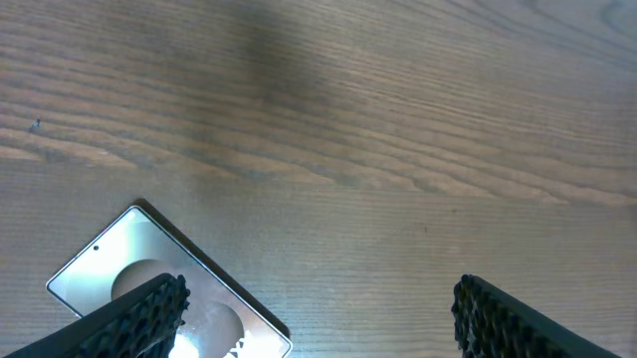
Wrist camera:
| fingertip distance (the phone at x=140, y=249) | 18 centimeters. |
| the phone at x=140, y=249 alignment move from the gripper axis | Left 13 centimeters, then down 7 centimeters. |
